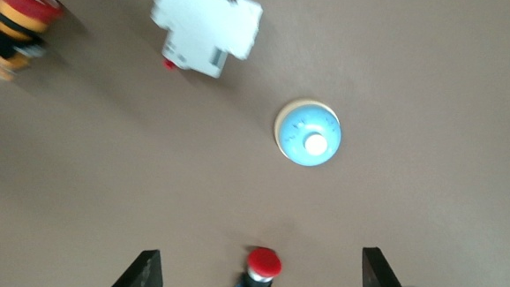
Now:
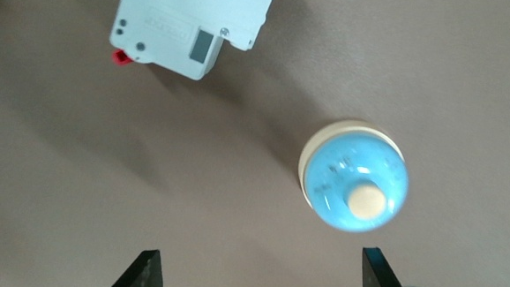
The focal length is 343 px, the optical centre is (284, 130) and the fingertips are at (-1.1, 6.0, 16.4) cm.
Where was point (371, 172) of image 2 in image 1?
[318, 127]
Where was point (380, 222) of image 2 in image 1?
[325, 158]
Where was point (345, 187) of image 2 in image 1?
[303, 137]
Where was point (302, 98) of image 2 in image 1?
[274, 85]
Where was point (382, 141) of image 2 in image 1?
[324, 109]
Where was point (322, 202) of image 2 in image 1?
[290, 147]
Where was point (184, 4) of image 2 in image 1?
[207, 34]
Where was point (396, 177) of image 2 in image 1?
[333, 129]
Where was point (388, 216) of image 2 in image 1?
[329, 154]
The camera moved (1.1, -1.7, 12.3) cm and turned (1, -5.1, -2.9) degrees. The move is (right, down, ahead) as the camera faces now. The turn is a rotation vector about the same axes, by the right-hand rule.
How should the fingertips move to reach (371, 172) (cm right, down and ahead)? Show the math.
In image 1: (318, 127)
Lens distortion: small
Corrected for the turn = (318, 127) rotated by (-1, 5.1, 2.9) degrees = (349, 136)
Disparity in y = 136 - 172 = -36 px
Pixels from centre = 136 - 130 = 6 px
Depth = (focal length * move down - pixels from centre * move ahead) / disparity = (343 * (-1.7) - 6 * 12.3) / (-36) = (-583.1 - 73.8) / (-36) = -656.9 / (-36) = 18.2 cm
Right of the camera = (x - centre x) * depth / focal length = (371 - 284) * 18.2 / 343 = 4.6 cm
Down from the camera = (y - centre y) * depth / focal length = (172 - 130) * 18.2 / 343 = 2.2 cm
Offset = (right, down, depth) - fingertips = (4.6, 2.2, 18.2) - (-1.1, 6.0, 16.4) = (5.7, -3.8, 1.8) cm
Between the fingers? no
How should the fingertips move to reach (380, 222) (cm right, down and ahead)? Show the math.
In image 1: (325, 158)
Lens distortion: small
Corrected for the turn = (325, 158) rotated by (-1, 5.1, 2.9) degrees = (355, 167)
Disparity in y = 167 - 222 = -55 px
Pixels from centre = 167 - 130 = 37 px
Depth = (focal length * move down - pixels from centre * move ahead) / disparity = (343 * (-1.7) - 37 * 12.3) / (-55) = (-583.1 - 455.1) / (-55) = -1038.2 / (-55) = 18.9 cm
Right of the camera = (x - centre x) * depth / focal length = (380 - 284) * 18.9 / 343 = 5.3 cm
Down from the camera = (y - centre y) * depth / focal length = (222 - 130) * 18.9 / 343 = 5.1 cm
Offset = (right, down, depth) - fingertips = (5.3, 5.1, 18.9) - (-1.1, 6.0, 16.4) = (6.4, -0.9, 2.5) cm
Between the fingers? no
